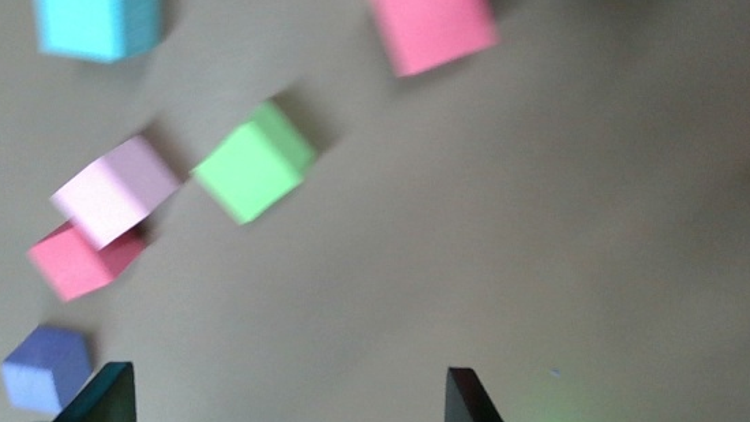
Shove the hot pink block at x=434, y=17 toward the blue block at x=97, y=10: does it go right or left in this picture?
left
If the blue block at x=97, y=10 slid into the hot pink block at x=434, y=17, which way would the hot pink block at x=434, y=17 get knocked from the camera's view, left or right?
right
